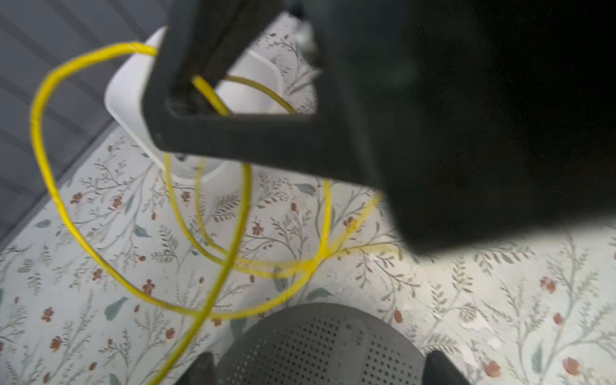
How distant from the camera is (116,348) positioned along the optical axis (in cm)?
35.9

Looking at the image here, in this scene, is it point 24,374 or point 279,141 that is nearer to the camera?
point 279,141

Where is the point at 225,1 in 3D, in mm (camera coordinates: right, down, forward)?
(-18, -39, 69)

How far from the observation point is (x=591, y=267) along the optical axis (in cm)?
25.7

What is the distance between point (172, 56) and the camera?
7.7cm

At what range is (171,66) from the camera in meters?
0.079

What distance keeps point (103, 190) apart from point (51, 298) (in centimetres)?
13.8

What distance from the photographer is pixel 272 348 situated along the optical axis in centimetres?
24.5

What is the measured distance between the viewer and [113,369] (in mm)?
351

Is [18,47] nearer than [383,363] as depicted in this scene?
No

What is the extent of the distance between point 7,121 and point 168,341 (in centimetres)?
36.1

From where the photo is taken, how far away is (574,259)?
0.262 meters

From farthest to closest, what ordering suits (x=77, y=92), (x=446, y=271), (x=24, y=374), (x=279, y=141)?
(x=77, y=92), (x=24, y=374), (x=446, y=271), (x=279, y=141)

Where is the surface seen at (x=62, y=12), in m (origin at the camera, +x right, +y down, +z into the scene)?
(-0.319, -0.220, 0.422)

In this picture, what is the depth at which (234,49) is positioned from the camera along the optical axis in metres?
0.085

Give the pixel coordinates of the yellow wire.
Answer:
(36, 140)

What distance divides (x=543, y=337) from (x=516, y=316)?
2.2cm

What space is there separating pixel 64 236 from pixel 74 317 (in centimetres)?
11.2
